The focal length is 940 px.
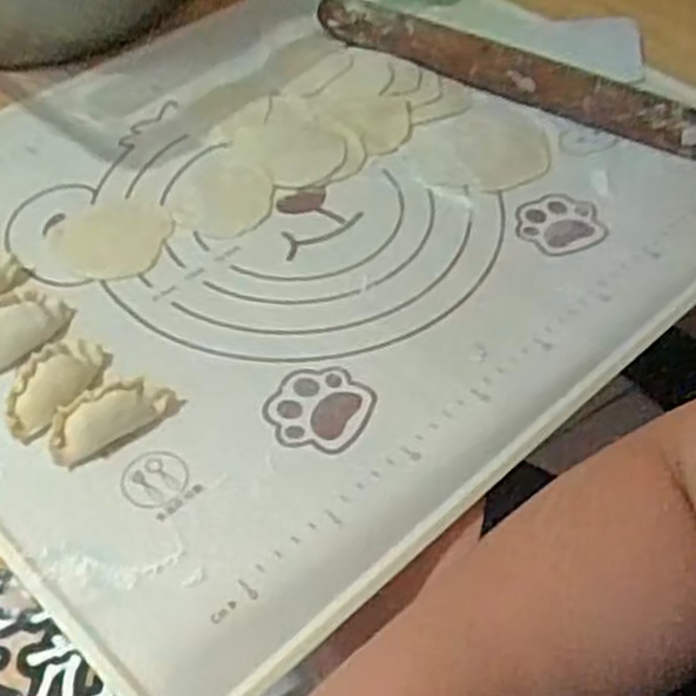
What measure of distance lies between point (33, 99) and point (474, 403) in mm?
373

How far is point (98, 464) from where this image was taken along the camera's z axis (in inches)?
16.56

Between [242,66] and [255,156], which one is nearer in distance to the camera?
[255,156]

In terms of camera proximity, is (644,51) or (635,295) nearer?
(635,295)

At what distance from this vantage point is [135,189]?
1.835ft

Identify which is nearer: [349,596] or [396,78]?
[349,596]

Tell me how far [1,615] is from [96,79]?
0.38m

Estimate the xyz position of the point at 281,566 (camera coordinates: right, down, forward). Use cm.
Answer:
(-2.7, 9.0, 38.5)

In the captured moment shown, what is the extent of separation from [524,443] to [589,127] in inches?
9.74

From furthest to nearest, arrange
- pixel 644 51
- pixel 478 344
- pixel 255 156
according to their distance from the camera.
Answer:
pixel 644 51
pixel 255 156
pixel 478 344

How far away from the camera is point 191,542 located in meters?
0.39

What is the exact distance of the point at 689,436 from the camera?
377 millimetres

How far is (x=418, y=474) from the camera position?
417 millimetres

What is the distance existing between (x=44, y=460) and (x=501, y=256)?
0.845 ft

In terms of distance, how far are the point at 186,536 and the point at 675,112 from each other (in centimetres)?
37.7

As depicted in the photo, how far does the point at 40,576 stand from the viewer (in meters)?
0.38

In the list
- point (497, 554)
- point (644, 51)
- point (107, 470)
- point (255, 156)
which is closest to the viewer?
point (497, 554)

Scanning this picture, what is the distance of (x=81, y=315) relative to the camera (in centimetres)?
48.3

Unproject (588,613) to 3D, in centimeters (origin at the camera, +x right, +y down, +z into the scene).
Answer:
(8.8, 9.7, 34.2)

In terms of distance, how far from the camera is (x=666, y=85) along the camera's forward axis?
0.61 metres

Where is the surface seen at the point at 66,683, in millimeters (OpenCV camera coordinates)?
(-107, 128, 356)

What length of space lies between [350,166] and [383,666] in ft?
1.05

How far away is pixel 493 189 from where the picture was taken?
550 millimetres
